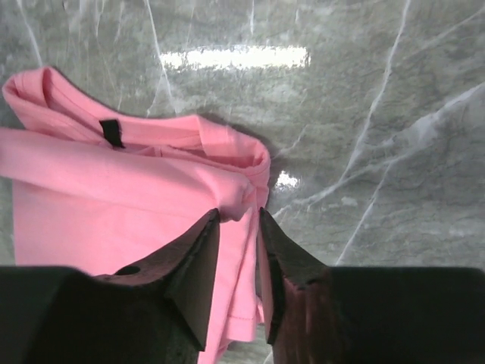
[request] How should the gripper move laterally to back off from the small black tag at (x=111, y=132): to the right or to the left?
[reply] right
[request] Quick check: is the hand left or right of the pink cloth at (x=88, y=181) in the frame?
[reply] right
